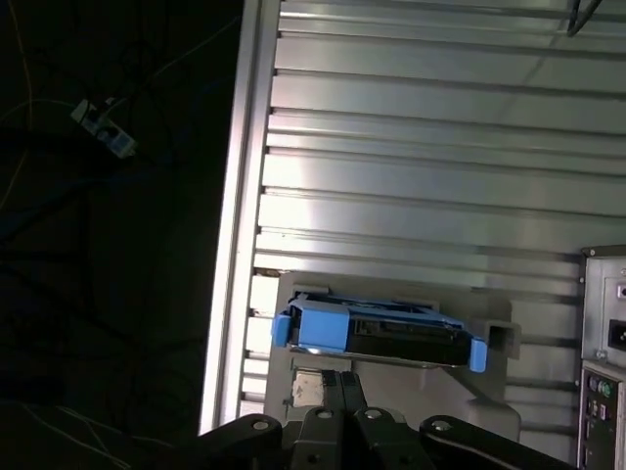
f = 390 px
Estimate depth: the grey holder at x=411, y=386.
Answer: 13.9 inches.
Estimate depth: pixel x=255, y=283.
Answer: 14.7 inches.
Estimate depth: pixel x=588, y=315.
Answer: 13.6 inches.
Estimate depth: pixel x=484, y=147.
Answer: 14.8 inches.
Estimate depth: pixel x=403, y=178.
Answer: 14.8 inches.
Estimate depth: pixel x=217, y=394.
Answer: 14.5 inches.
